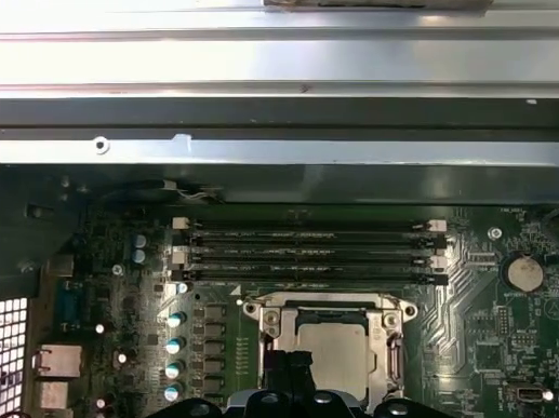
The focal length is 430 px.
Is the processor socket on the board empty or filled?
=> The socket is filled, with a processor sitting in it.
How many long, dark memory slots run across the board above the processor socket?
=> Four
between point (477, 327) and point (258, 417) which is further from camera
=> Point (477, 327) sits farther back.
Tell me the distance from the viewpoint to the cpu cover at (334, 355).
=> Depth: 247 mm.
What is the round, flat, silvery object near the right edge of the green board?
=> It is a coin-cell battery.
